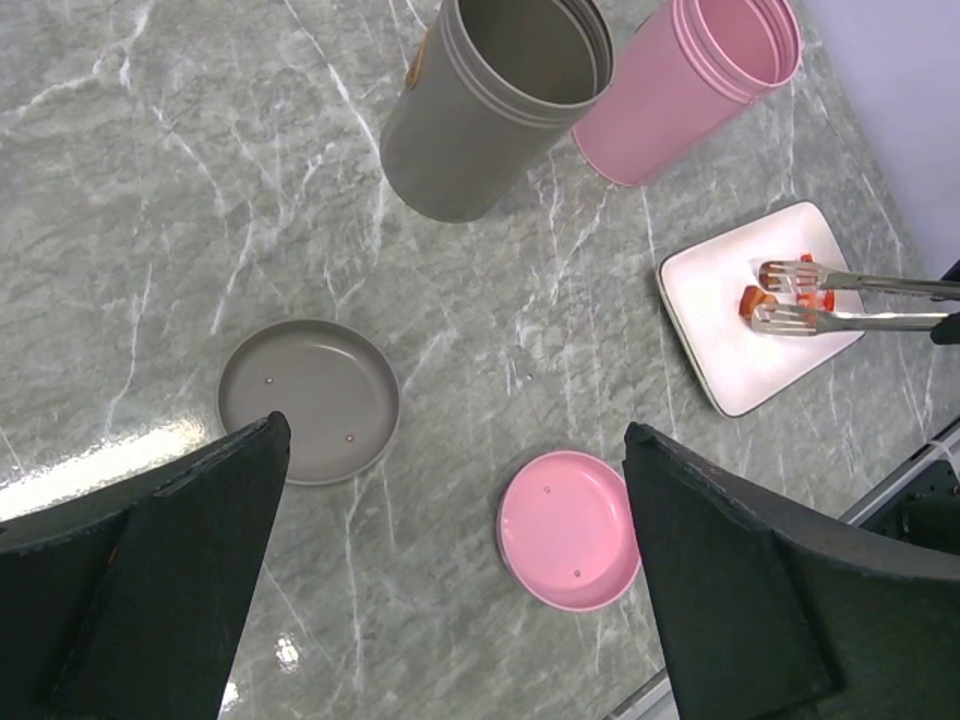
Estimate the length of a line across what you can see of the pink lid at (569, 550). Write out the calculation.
Real span: about 11.2 cm
Endpoints: (549, 453), (582, 610)
Span in the image = sqrt((582 - 549)^2 + (610 - 453)^2) = 160 px
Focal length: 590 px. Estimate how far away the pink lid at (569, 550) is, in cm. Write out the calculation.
Distance from the camera = focal length * real span / span in the image = 590 * 11.2 / 160 = 41.3 cm
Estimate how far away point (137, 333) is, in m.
0.36
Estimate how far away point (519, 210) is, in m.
0.49
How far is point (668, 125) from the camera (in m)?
0.46
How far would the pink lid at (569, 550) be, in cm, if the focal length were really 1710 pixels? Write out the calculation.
Distance from the camera = focal length * real span / span in the image = 1710 * 11.2 / 160 = 119.7 cm
